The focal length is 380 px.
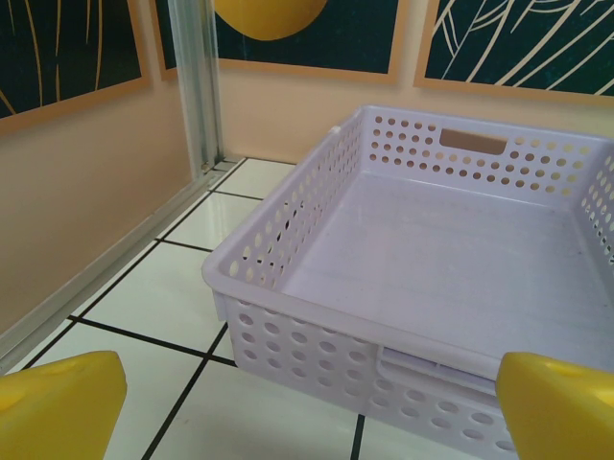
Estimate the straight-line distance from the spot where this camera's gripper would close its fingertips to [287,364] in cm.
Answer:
11.9

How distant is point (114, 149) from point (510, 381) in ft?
1.293

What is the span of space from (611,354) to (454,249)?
0.131 metres

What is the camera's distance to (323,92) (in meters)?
0.470

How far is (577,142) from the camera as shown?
1.228ft

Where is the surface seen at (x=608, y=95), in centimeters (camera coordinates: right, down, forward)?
(31.4, -14.2, 38.9)

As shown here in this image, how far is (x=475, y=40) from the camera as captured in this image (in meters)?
0.397

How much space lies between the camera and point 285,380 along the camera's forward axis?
0.218 meters

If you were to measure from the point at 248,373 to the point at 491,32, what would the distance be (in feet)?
1.326

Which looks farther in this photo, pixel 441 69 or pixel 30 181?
pixel 441 69

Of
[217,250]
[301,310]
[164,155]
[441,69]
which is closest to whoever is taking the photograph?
[301,310]

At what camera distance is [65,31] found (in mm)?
313

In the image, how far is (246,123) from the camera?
0.521 meters

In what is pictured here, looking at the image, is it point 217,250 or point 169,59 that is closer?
point 217,250

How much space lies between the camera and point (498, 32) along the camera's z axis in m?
0.388

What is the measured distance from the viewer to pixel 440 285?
0.975 feet

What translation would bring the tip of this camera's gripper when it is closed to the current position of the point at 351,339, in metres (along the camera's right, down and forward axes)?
(0.019, 0.013, 0.074)

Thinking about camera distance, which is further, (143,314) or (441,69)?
(441,69)

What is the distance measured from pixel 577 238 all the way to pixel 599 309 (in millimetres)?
101

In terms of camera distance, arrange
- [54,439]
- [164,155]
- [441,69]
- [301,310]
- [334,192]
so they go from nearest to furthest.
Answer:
1. [54,439]
2. [301,310]
3. [334,192]
4. [441,69]
5. [164,155]

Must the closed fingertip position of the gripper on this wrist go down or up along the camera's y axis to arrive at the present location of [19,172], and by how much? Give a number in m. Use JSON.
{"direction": "up", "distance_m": 0.080}

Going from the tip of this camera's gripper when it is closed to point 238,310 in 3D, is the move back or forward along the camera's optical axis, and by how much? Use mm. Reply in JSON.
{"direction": "forward", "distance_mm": 90}

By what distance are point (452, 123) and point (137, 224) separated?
0.358 m

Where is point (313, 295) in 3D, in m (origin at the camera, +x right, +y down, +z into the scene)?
(0.006, 0.047, 0.284)

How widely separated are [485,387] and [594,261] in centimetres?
24.9

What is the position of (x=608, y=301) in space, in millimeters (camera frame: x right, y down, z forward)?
(230, 52, 284)

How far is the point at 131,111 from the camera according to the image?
0.398 m
